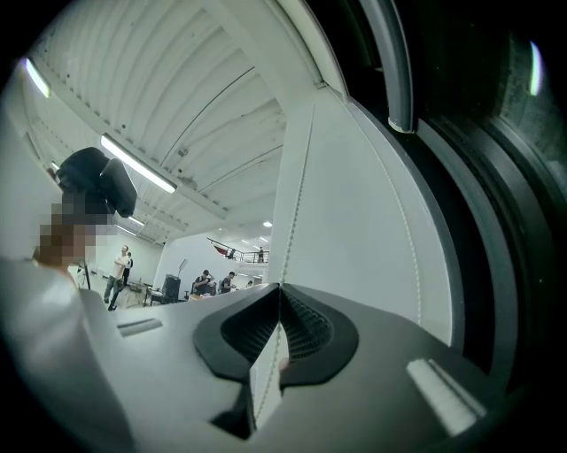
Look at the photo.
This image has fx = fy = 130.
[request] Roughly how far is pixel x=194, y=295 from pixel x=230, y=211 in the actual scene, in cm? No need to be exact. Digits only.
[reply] 234
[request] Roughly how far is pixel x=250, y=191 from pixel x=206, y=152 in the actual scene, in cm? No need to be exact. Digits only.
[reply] 72
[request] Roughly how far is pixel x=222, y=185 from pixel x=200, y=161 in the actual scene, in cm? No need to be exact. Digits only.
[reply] 42
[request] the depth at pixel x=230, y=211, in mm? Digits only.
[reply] 2148
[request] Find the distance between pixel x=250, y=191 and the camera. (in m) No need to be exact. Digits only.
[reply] 1.72
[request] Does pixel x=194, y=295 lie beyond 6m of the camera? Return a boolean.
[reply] False
